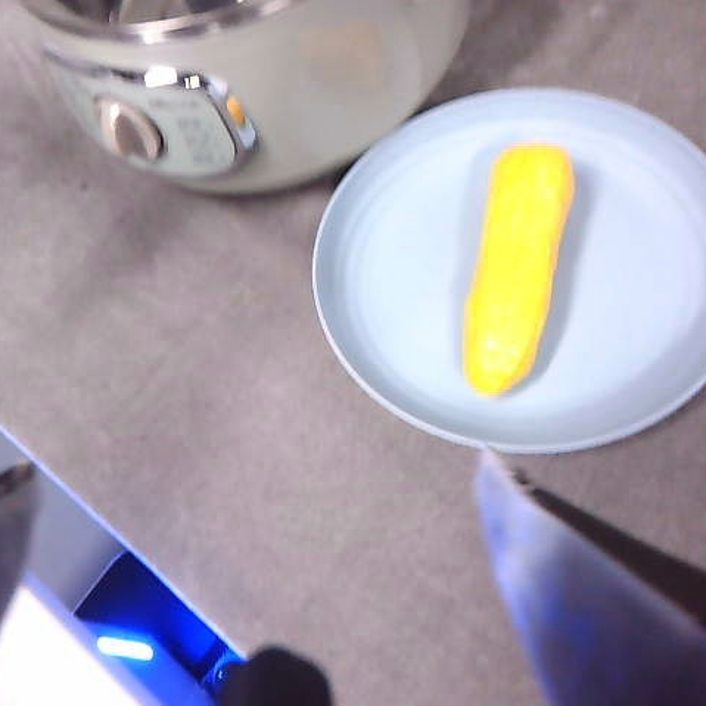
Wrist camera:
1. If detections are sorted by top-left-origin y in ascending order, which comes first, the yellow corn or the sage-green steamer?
The sage-green steamer
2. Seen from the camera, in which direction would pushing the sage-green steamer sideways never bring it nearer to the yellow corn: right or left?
Left
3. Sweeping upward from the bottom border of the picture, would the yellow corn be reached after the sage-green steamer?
No
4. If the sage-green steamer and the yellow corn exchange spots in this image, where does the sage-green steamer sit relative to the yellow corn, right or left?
Right
